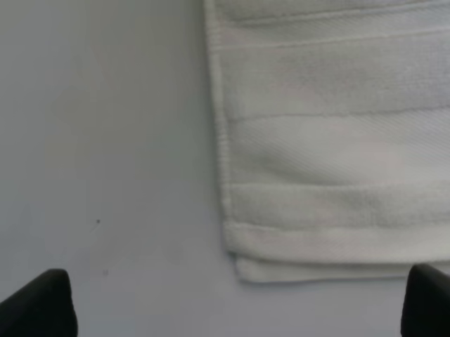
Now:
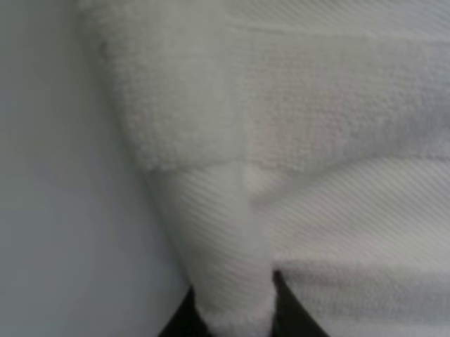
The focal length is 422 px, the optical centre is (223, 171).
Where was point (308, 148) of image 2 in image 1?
[317, 93]
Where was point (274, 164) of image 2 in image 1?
[299, 105]
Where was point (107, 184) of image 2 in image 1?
[208, 132]
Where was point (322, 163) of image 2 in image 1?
[326, 101]
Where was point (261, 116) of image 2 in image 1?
[289, 79]
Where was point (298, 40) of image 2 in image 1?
[305, 36]
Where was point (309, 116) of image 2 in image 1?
[316, 75]
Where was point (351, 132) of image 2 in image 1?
[340, 81]
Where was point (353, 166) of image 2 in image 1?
[345, 101]
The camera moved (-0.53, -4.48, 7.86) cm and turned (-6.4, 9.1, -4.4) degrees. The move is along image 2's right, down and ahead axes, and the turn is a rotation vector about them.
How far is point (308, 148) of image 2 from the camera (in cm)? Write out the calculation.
Same point in image 1: (317, 93)
Lens distortion: small
Without the rotation = (317, 93) rotated by (6.4, -9.1, 4.4) degrees = (258, 50)
Shift in y = 50 - 148 = -98 px
Pixels from centre = 50 - 171 = -121 px
Depth = (focal length * move down - pixels from centre * move ahead) / shift = (422 * (-4.48) - (-121) * 7.86) / (-98) = (-1890.56 - (-951.06)) / (-98) = -939.5 / (-98) = 9.6 cm
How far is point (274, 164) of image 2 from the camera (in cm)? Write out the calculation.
Same point in image 1: (299, 105)
Lens distortion: small
Without the rotation = (299, 105) rotated by (6.4, -9.1, 4.4) degrees = (239, 61)
Shift in y = 61 - 164 = -103 px
Pixels from centre = 61 - 171 = -110 px
Depth = (focal length * move down - pixels from centre * move ahead) / shift = (422 * (-4.48) - (-110) * 7.86) / (-103) = (-1890.56 - (-864.6)) / (-103) = -1025.96 / (-103) = 10.0 cm
